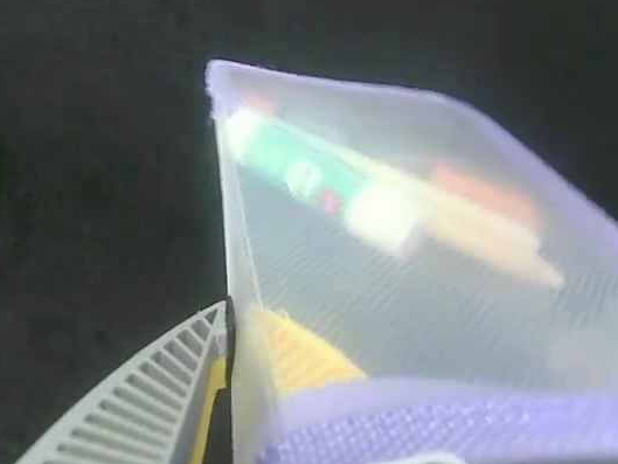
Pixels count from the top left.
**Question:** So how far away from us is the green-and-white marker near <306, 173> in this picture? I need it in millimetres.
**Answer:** 227

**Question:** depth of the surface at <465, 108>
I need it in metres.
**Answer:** 0.263

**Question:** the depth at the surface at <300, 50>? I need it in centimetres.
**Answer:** 25.4

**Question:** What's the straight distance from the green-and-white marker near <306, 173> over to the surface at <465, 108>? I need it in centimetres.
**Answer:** 9.3

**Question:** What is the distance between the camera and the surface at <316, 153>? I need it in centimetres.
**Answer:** 23.2

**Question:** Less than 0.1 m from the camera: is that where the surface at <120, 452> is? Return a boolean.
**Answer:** true

